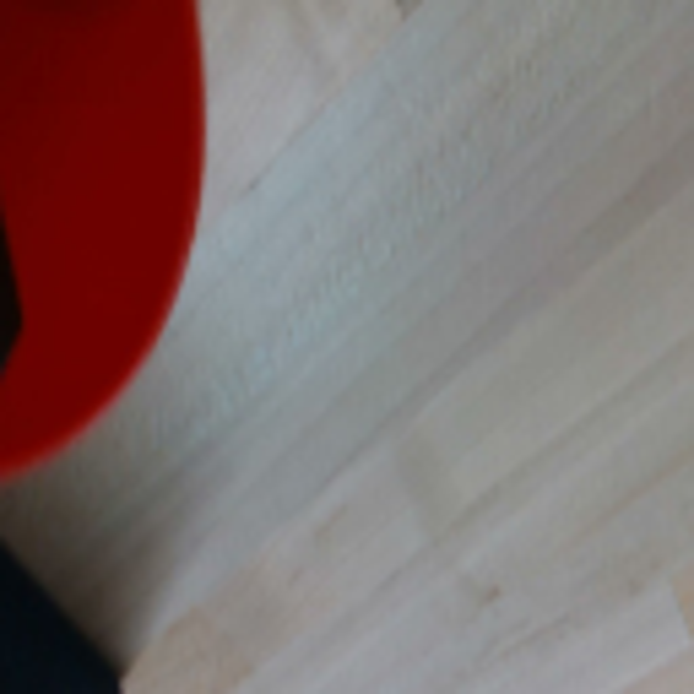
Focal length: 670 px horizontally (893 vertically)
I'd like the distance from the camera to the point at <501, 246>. About 16.3cm.
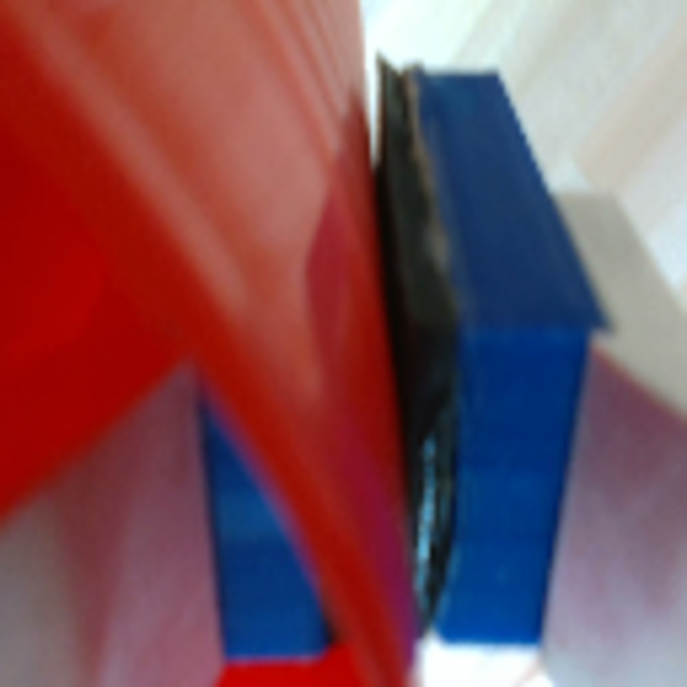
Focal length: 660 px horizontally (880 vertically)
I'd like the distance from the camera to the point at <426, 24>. About 24.6cm.
